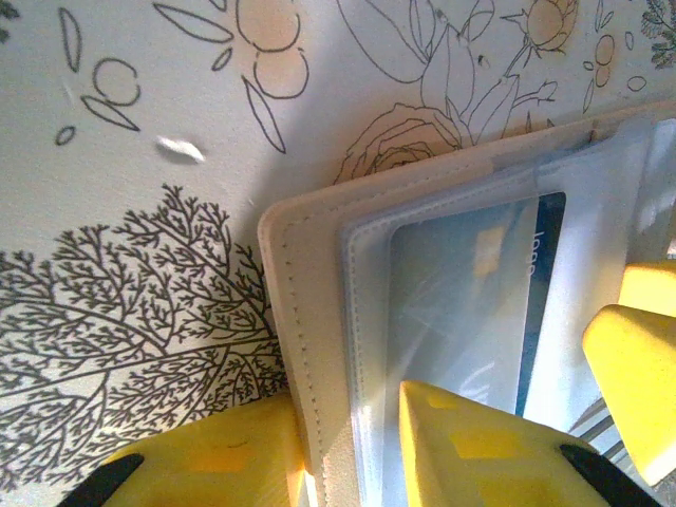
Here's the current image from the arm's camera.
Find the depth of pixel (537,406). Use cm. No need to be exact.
approximately 14 centimeters

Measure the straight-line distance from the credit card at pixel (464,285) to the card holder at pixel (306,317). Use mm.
approximately 40 millimeters

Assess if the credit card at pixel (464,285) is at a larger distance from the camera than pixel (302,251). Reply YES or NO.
YES

